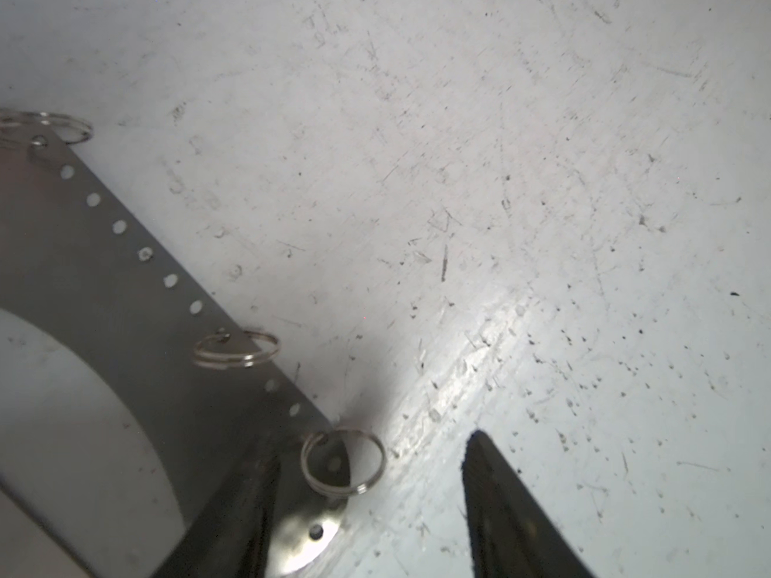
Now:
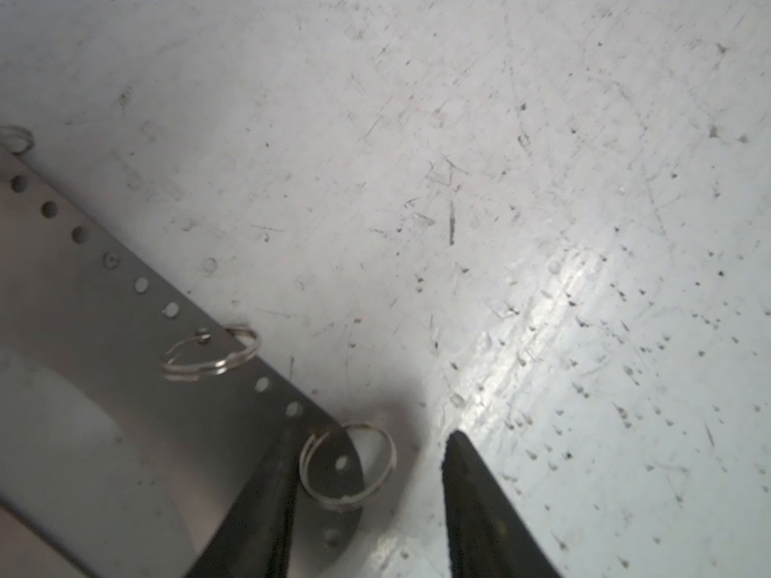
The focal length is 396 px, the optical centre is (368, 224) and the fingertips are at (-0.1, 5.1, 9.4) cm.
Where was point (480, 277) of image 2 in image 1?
[462, 311]
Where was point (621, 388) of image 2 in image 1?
[563, 417]
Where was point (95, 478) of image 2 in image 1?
[97, 461]
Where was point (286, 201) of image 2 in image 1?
[310, 225]
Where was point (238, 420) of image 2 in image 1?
[242, 417]
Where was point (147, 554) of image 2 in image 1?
[137, 542]
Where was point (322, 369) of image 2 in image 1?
[324, 377]
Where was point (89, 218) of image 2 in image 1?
[129, 213]
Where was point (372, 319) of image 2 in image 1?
[371, 337]
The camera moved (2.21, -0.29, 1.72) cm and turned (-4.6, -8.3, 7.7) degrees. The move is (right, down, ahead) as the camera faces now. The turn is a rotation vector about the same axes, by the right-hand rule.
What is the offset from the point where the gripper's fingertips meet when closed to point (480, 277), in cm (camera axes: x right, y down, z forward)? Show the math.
In image 1: (462, 311)
Lens distortion: small
Corrected for the turn = (462, 311) rotated by (4.6, 8.3, -7.7) degrees = (533, 264)
Shift in x = 533 - 480 = 53 px
Pixels from centre = 533 - 368 = 165 px
Depth = (focal length * move right - pixels from centre * move ahead) / shift = (396 * 2.21 - 165 * 1.72) / 53 = (875.16 - 283.8) / 53 = 591.36 / 53 = 11.2 cm
Right of the camera = (x - centre x) * depth / focal length = (480 - 368) * 11.2 / 396 = 3.2 cm
Down from the camera = (y - centre y) * depth / focal length = (277 - 224) * 11.2 / 396 = 1.5 cm
Offset = (right, down, depth) - fingertips = (3.2, 1.5, 11.2) - (-0.1, 5.1, 9.4) = (3.3, -3.6, 1.8) cm
Is that point where the fingertips would close? no
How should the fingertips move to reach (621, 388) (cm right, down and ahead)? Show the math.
In image 1: (563, 417)
Lens distortion: small
Corrected for the turn = (563, 417) rotated by (4.6, 8.3, -7.7) degrees = (656, 362)
Shift in x = 656 - 621 = 35 px
Pixels from centre = 656 - 368 = 288 px
Depth = (focal length * move right - pixels from centre * move ahead) / shift = (396 * 2.21 - 288 * 1.72) / 35 = (875.16 - 495.36) / 35 = 379.8 / 35 = 10.9 cm
Right of the camera: about 7.0 cm
Down from the camera: about 4.2 cm
Offset = (right, down, depth) - fingertips = (7.0, 4.2, 10.9) - (-0.1, 5.1, 9.4) = (7.1, -0.9, 1.5) cm
Is that point where the fingertips would close? no
